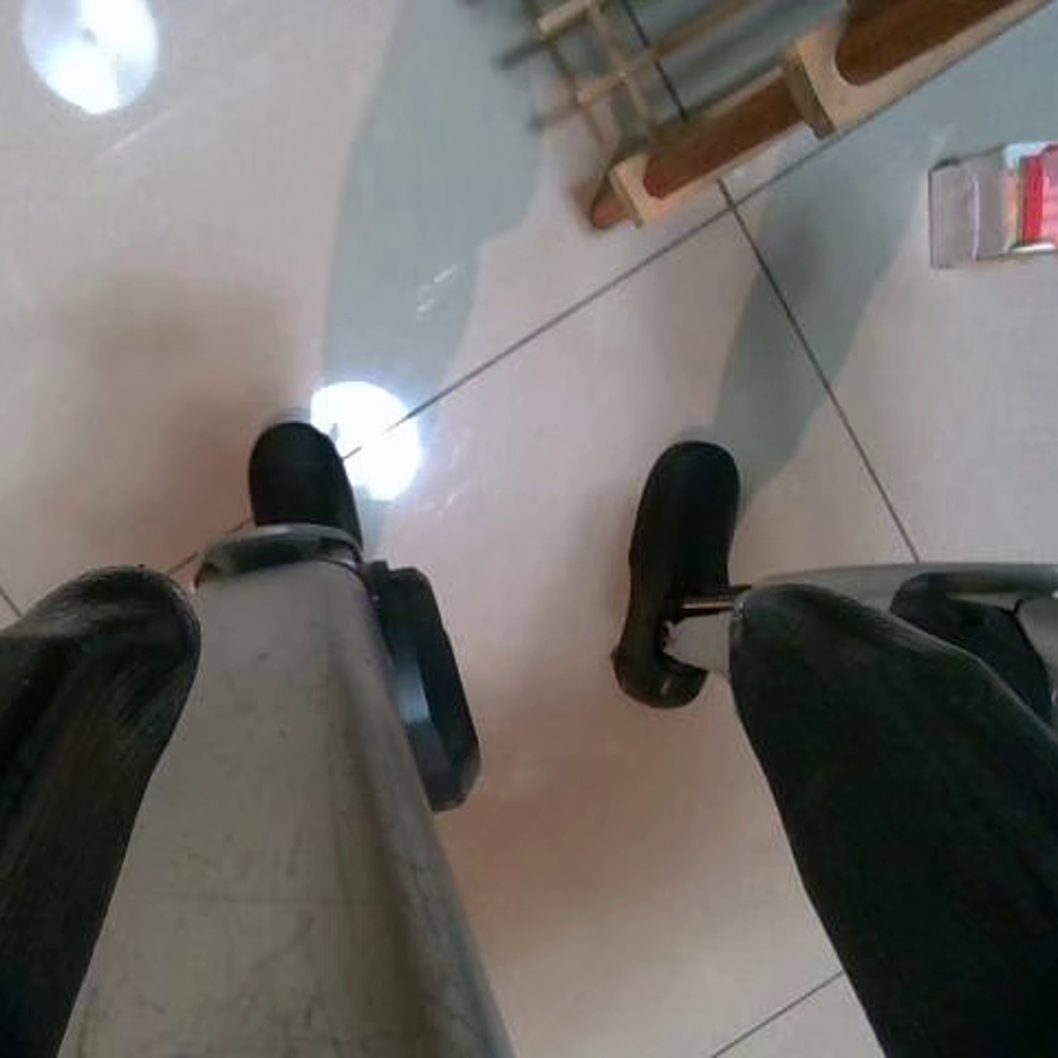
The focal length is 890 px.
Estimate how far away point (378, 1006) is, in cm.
9.7
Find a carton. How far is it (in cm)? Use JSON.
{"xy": [1008, 206], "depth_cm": 58.4}
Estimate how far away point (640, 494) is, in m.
0.661
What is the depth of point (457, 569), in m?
0.660
